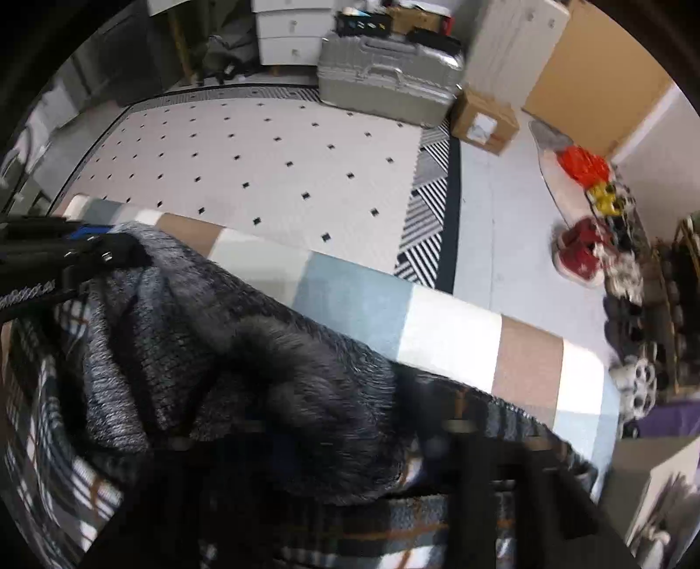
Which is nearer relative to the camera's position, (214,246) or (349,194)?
(214,246)

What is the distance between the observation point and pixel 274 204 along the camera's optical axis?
651 millimetres

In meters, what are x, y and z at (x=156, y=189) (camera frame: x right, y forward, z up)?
(-0.637, 0.652, 0.368)

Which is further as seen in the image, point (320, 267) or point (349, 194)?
point (349, 194)

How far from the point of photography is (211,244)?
0.558 ft

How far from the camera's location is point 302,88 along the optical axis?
863 millimetres

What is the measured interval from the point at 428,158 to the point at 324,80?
1.524 ft

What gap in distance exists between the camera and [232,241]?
172mm

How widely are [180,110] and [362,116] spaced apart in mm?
843

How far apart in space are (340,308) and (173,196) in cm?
79.3

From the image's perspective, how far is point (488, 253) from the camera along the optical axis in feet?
2.185

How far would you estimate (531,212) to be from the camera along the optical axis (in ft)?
2.473

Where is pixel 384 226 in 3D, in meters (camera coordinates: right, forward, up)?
(0.083, 0.657, 0.191)

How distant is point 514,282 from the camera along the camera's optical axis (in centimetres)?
64.7

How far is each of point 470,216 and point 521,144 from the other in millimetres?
691

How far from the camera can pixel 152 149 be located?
716mm
